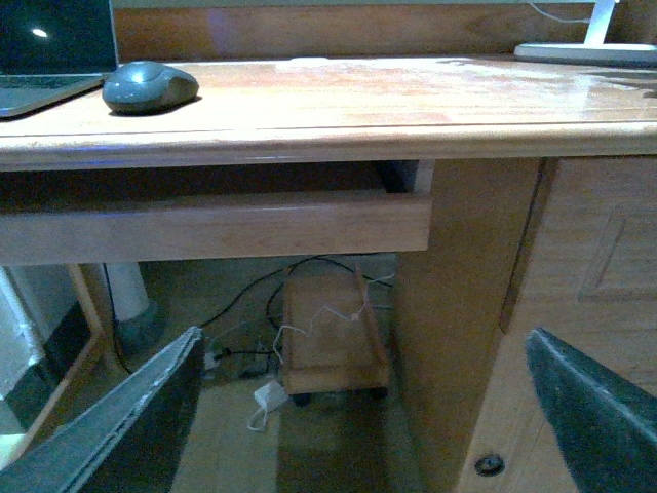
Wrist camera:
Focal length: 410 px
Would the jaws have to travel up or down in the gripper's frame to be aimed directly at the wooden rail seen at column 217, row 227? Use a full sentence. For pointing at the wooden rail seen at column 217, row 227, the required vertical shift in the tool frame is down.
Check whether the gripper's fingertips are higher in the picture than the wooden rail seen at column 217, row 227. No.
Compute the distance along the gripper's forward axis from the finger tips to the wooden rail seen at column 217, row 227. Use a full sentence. In the pointing direction, the distance still to close between the jaws and the wooden rail seen at column 217, row 227 is 22.3 centimetres.
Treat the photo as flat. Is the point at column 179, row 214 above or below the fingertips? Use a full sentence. In the photo, the point at column 179, row 214 is above the fingertips.
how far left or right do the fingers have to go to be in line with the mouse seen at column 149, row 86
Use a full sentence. In the left-right direction, the mouse seen at column 149, row 86 is displaced from the claw by 15.6 centimetres left.
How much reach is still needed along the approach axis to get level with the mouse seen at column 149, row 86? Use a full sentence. The axial distance from the jaws to the mouse seen at column 149, row 86 is 28.0 centimetres.
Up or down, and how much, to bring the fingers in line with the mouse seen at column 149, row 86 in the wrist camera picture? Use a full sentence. Looking through the wrist camera, the vertical separation between the gripper's forward line and the mouse seen at column 149, row 86 is 2.0 centimetres up.
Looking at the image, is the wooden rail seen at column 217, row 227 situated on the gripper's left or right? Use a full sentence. The wooden rail seen at column 217, row 227 is positioned to the gripper's left.
